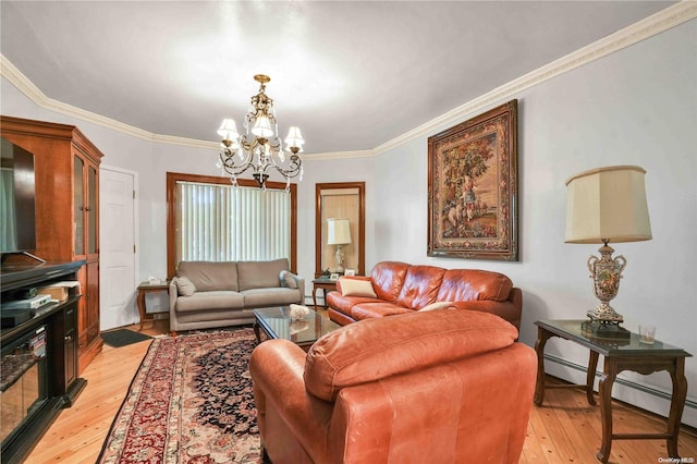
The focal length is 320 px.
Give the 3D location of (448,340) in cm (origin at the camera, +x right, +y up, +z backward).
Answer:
(33, -36, -107)

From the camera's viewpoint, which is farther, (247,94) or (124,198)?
(124,198)

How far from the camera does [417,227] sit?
15.0 feet

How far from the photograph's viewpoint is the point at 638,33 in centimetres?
231

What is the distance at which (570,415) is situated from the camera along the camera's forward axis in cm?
225

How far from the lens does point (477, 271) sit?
3174 mm

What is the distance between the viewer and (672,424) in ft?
5.72

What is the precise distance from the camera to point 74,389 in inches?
97.4

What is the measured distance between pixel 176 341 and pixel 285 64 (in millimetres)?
3254

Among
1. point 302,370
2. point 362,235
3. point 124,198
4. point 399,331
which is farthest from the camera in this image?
point 362,235

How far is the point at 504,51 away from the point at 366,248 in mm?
3627

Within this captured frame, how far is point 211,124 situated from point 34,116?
1764 mm

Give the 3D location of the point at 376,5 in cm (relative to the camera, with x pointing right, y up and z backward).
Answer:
(18, 149, -212)

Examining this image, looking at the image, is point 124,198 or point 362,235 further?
point 362,235

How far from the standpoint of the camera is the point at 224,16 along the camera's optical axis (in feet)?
7.29

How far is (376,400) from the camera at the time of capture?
880 mm

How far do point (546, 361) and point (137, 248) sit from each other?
5.22 m

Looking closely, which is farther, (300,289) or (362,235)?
(362,235)

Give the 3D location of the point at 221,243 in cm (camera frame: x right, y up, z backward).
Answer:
(-210, -19, -532)

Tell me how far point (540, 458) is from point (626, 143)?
2.25 meters

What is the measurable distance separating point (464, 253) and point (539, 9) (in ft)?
7.69

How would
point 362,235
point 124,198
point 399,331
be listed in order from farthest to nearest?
point 362,235 > point 124,198 > point 399,331

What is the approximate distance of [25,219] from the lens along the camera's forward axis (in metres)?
2.28
